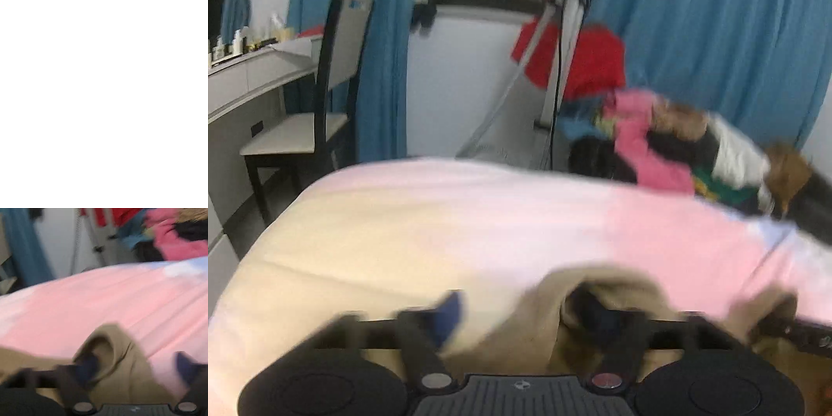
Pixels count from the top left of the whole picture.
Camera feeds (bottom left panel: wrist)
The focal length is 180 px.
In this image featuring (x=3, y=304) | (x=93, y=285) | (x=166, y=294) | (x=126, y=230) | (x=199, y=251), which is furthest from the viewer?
(x=126, y=230)

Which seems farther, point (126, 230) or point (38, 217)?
point (38, 217)

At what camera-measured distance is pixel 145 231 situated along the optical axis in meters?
0.98

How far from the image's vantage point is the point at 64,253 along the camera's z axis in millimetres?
1436

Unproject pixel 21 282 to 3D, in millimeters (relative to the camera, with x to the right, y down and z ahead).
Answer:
(-696, -242, 1365)

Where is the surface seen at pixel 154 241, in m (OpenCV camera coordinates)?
(0.272, -0.397, 0.910)

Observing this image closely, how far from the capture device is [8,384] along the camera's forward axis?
0.237ft

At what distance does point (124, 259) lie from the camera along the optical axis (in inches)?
43.02

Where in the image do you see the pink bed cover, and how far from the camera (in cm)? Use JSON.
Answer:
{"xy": [180, 299], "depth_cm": 20.5}

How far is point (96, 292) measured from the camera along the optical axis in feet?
0.84

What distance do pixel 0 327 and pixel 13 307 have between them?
45 millimetres

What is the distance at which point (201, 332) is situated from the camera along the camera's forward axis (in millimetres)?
159

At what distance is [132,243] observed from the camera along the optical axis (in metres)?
1.01

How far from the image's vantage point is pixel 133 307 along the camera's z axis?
21.9 centimetres

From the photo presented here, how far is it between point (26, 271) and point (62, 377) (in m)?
1.58

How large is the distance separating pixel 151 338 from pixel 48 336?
0.432 feet

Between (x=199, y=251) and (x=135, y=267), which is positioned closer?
(x=135, y=267)

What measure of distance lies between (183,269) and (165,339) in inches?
5.30
